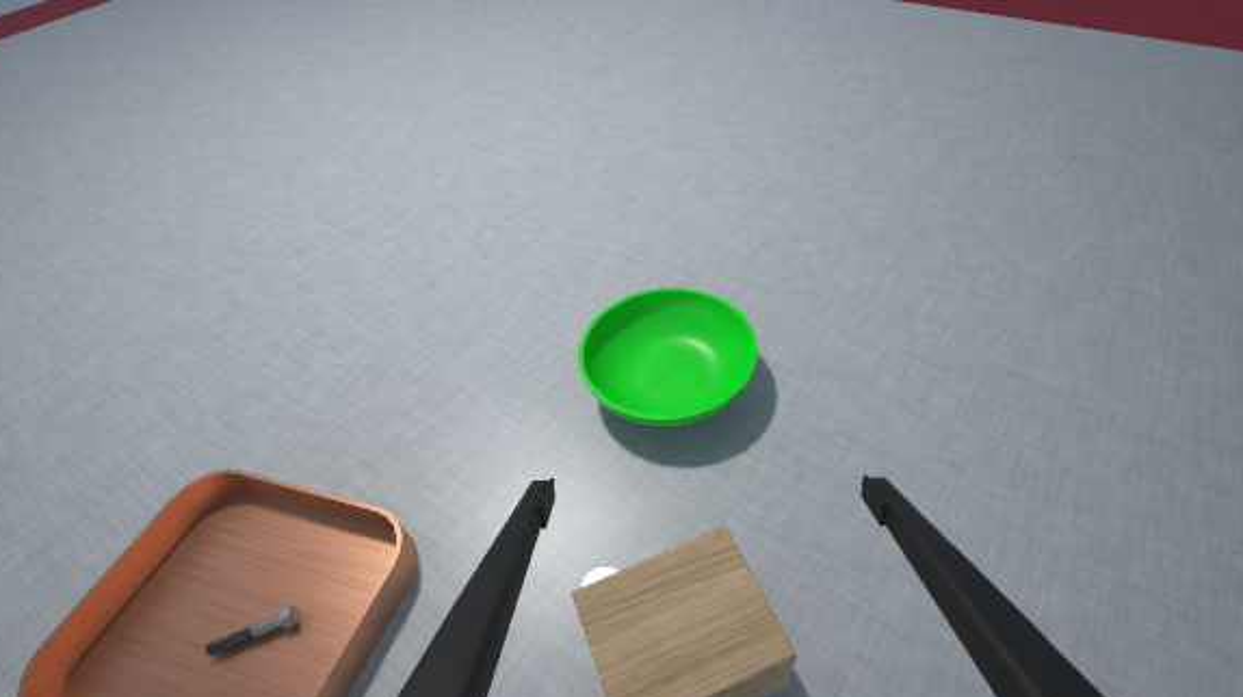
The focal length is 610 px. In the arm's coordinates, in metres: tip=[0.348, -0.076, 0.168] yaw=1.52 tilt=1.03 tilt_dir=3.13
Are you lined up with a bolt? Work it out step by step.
Bolt: at (254, 630)
Spot straight below the gripper: (709, 582)
Offset right in the picture ≈ -0.208 m
Offset up in the picture ≈ -0.001 m
Picture right, in the arm's axes = (cos(yaw), sin(yaw)) = (cos(1.52), sin(1.52)) = (0.051, 0.999)
Picture up, in the arm's axes = (-sin(yaw), cos(yaw)) = (-0.999, 0.051)
Move = offset right × picture right + offset up × picture up = -0.208 × (0.051, 0.999) + (-0.001) × (-0.999, 0.051) = (-0.010, -0.208) m
New position = tip + move = (0.348, -0.076) + (-0.010, -0.208) = (0.338, -0.284) m
Length of the move = √((-0.010)² + (-0.208)²) = 0.208 m
Lined up (within 0.02 m)? 0.208 ≥ 0.02, so no
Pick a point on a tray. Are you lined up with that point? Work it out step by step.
Tray: at (213, 592)
Spot straight below the gripper: (709, 582)
Offset right in the picture ≈ -0.243 m
Offset up in the picture ≈ 0.021 m
Picture right, in the arm's axes = (cos(yaw), sin(yaw)) = (cos(1.52), sin(1.52)) = (0.051, 0.999)
Picture up, in the arm's axes = (-sin(yaw), cos(yaw)) = (-0.999, 0.051)
Move = offset right × picture right + offset up × picture up = -0.243 × (0.051, 0.999) + 0.021 × (-0.999, 0.051) = (-0.033, -0.242) m
New position = tip + move = (0.348, -0.076) + (-0.033, -0.242) = (0.315, -0.318) m
Length of the move = √((-0.033)² + (-0.242)²) = 0.244 m
Lined up (within 0.02 m)? 0.244 ≥ 0.02, so no
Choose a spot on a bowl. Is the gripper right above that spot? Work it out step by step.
Bowl: at (668, 356)
Spot straight below the gripper: (709, 582)
Offset right in the picture ≈ -0.016 m
Offset up in the picture ≈ 0.162 m
Picture right, in the arm's axes = (cos(yaw), sin(yaw)) = (cos(1.52), sin(1.52)) = (0.051, 0.999)
Picture up, in the arm's axes = (-sin(yaw), cos(yaw)) = (-0.999, 0.051)
Move = offset right × picture right + offset up × picture up = -0.016 × (0.051, 0.999) + 0.162 × (-0.999, 0.051) = (-0.163, -0.008) m
New position = tip + move = (0.348, -0.076) + (-0.163, -0.008) = (0.185, -0.084) m
Length of the move = √((-0.163)² + (-0.008)²) = 0.163 m
Lined up (within 0.02 m)? 0.163 ≥ 0.02, so no
